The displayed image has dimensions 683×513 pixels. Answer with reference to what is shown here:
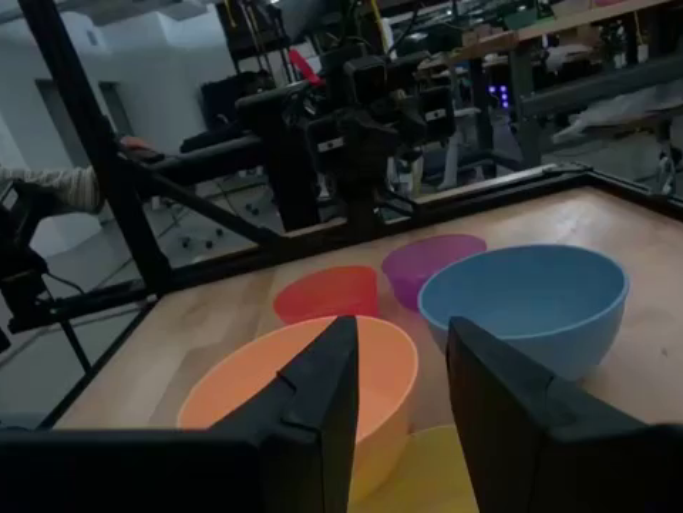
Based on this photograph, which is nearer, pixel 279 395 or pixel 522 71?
pixel 279 395

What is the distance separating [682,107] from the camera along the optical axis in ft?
7.641

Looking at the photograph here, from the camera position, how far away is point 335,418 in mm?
72

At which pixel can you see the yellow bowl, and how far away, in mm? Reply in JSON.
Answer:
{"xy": [427, 470], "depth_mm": 298}

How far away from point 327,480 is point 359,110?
1.780 ft

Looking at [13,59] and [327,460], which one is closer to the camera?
[327,460]

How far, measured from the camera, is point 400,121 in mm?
560

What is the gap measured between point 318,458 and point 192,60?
5.606m

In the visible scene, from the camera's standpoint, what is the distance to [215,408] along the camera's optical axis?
338mm

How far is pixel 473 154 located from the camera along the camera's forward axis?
94.50 inches

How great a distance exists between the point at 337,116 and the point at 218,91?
4596mm

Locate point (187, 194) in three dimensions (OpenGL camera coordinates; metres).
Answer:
(-0.247, 0.099, -0.745)

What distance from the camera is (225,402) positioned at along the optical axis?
0.347m

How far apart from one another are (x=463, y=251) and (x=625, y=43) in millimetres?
2526

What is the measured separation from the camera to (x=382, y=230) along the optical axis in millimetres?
751

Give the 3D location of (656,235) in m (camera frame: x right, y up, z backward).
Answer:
(0.358, 0.023, -0.513)

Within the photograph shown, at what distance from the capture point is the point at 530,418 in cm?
6.0
